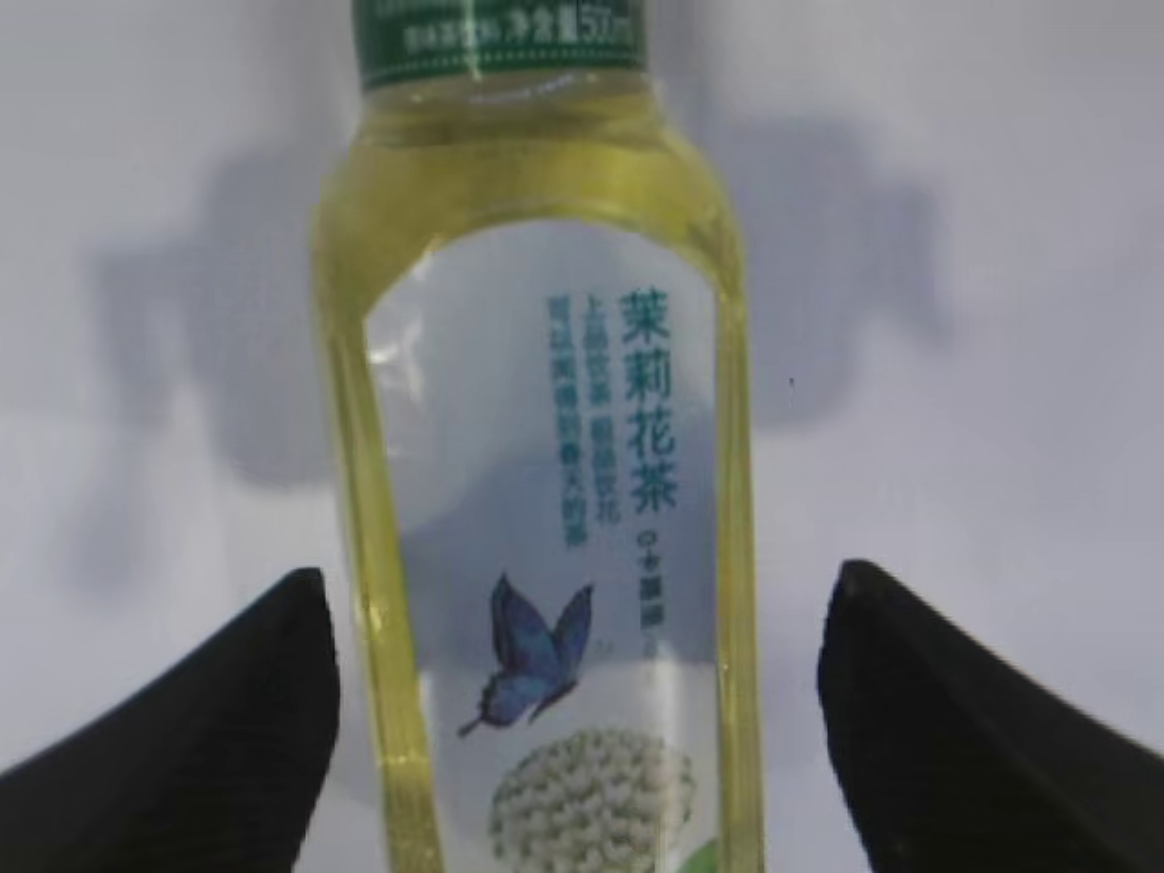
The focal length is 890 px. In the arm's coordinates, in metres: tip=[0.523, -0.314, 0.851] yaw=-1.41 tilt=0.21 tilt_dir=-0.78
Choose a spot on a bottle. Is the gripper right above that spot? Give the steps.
Bottle: at (544, 455)
Where the gripper would land: (577, 590)
Offset right in the picture ≈ -0.005 m
Offset up in the picture ≈ 0.022 m
Picture right, in the arm's axes = (cos(yaw), sin(yaw)) = (cos(-1.41), sin(-1.41)) = (0.160, -0.987)
Picture up, in the arm's axes = (-sin(yaw), cos(yaw)) = (0.987, 0.160)
Move = offset right × picture right + offset up × picture up = -0.005 × (0.160, -0.987) + 0.022 × (0.987, 0.160) = (0.021, 0.008) m
Goal = tip + move = (0.523, -0.314) + (0.021, 0.008) = (0.544, -0.306) m
Distance to move = √(0.021² + 0.008²) = 0.022 m
Lined up (within 0.02 m)? 0.022 ≥ 0.02, so no
